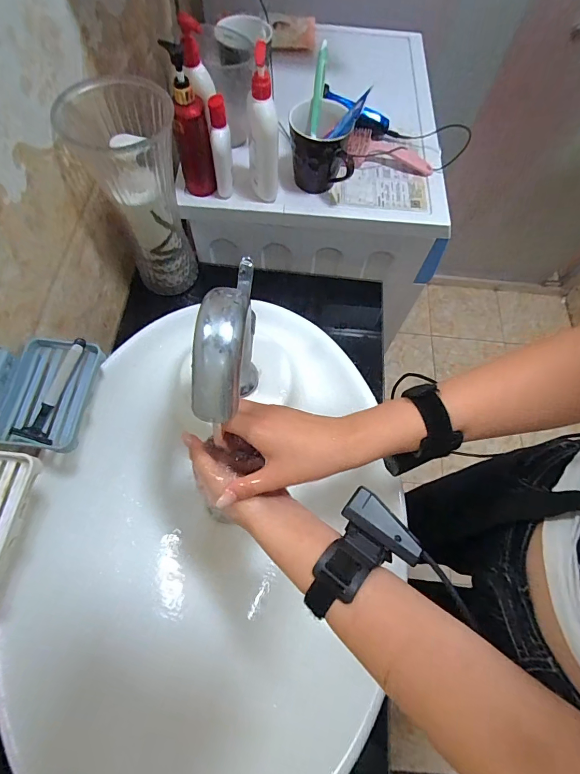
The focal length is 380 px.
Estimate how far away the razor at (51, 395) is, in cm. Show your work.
Edge pixels: (84, 340), (17, 436)
Real span across the view ≈ 12.9 cm
Span in the image = √((84 - 17)² + (436 - 340)²) = 117 px
Depth = focal length · real span / span in the image = 380 · 12.9 / 117 = 41.9 cm
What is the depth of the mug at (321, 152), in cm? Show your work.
Edge pixels: (308, 101), (317, 194)
Real span across the view ≈ 15.5 cm
Span in the image = √((317 - 308)² + (194 - 101)²) = 93 px
Depth = focal length · real span / span in the image = 380 · 15.5 / 93 = 63.3 cm
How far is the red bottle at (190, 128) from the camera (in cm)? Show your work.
Edge pixels: (176, 43), (202, 197)
Real span across the view ≈ 23.2 cm
Span in the image = √((202 - 176)² + (197 - 43)²) = 156 px
Depth = focal length · real span / span in the image = 380 · 23.2 / 156 = 56.5 cm
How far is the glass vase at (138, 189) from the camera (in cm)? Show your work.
Edge pixels: (70, 86), (191, 287)
Real span across the view ≈ 36.2 cm
Span in the image = √((191 - 70)² + (287 - 86)²) = 235 px
Depth = focal length · real span / span in the image = 380 · 36.2 / 235 = 58.5 cm
